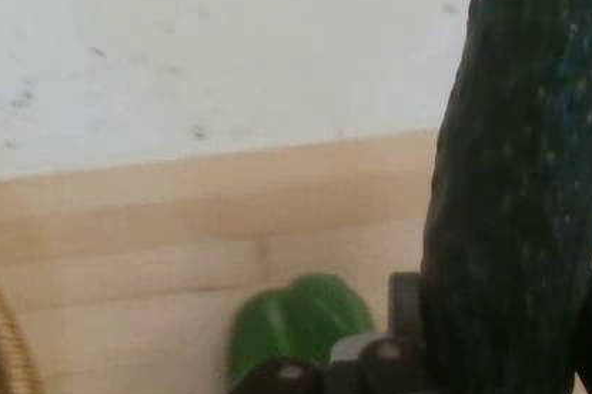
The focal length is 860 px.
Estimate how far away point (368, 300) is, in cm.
42.4
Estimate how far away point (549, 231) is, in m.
0.150
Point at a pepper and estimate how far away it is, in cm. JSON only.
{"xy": [300, 323], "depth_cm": 36.8}
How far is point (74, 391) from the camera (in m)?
0.416
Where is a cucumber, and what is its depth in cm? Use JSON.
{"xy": [564, 146], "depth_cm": 14.6}
